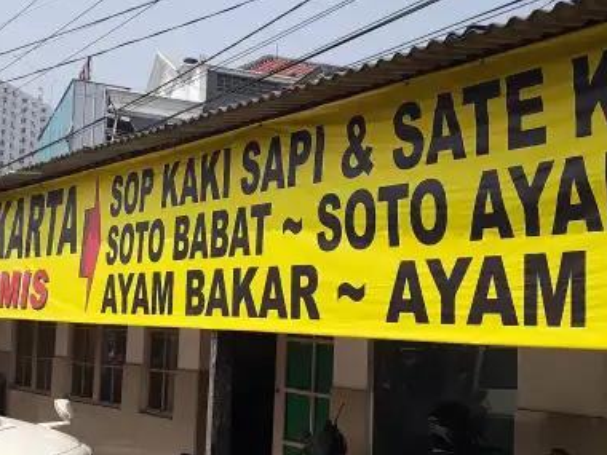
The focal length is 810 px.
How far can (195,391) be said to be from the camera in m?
7.82

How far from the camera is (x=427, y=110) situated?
3.46 meters

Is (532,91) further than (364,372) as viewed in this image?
No

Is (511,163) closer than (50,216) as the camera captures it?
Yes

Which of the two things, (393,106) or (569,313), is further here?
(393,106)

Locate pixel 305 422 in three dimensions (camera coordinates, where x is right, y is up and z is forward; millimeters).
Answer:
(20, -1697, 6999)

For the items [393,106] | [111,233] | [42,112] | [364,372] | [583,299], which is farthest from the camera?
[42,112]

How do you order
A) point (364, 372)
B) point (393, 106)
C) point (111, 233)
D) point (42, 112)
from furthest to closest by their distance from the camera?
point (42, 112), point (364, 372), point (111, 233), point (393, 106)

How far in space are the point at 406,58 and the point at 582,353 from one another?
2.57m

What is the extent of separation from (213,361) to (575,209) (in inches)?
93.0

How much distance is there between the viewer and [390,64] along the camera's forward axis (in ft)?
11.2

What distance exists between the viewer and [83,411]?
956 centimetres

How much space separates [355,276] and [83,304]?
240 centimetres

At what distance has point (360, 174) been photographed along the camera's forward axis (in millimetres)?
3685

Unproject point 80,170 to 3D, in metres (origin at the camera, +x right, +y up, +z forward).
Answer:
(-1.57, 0.40, 5.65)

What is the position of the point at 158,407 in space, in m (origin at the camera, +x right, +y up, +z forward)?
(-1.54, -1.93, 8.53)

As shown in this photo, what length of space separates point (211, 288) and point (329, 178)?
94 centimetres

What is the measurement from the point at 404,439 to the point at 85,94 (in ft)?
46.8

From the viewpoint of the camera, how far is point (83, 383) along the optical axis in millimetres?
9816

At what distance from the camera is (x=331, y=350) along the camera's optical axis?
22.6 ft

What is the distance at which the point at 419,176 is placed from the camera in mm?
3403

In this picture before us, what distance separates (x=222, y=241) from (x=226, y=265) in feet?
0.45

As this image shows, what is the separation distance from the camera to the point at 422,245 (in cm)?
333
